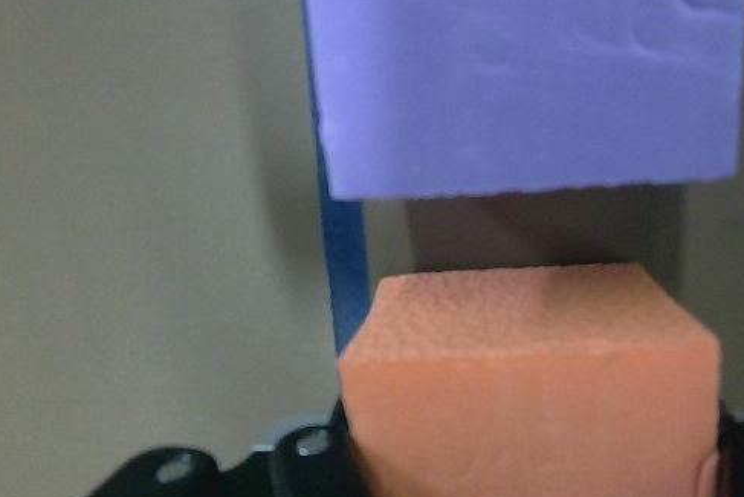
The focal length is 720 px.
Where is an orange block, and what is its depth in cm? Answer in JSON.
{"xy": [533, 407], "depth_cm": 11.3}
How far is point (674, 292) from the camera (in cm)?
16.2
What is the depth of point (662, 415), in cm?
11.2
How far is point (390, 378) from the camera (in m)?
0.11
